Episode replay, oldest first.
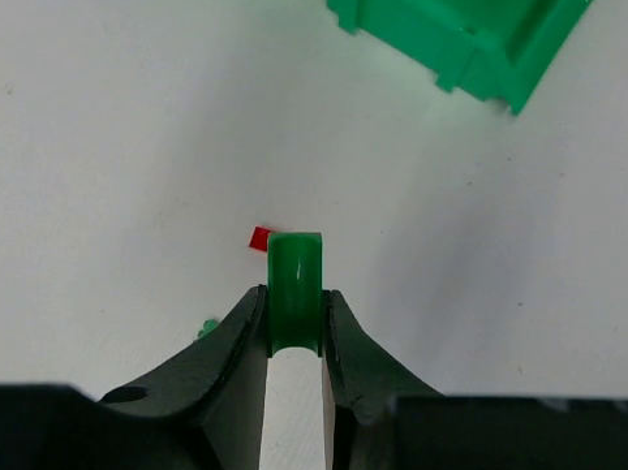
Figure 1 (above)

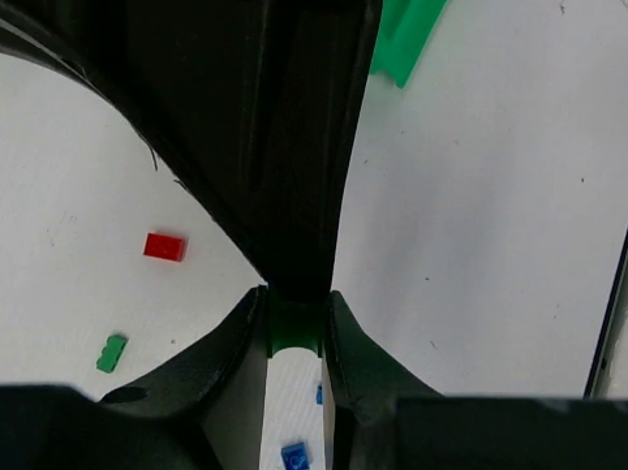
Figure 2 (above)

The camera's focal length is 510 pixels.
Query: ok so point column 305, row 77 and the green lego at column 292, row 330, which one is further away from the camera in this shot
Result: The green lego at column 292, row 330
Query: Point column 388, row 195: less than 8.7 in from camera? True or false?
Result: False
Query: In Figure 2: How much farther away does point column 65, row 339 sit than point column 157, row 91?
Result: 9.2 in
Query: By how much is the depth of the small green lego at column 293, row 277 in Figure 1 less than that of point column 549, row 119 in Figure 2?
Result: 9.0 in
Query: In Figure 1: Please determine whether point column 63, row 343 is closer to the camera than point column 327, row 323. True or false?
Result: False
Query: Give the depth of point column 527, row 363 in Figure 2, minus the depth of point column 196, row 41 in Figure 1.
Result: -2.1 in
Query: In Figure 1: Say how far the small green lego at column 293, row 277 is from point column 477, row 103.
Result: 11.6 in
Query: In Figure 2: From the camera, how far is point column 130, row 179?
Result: 14.3 in
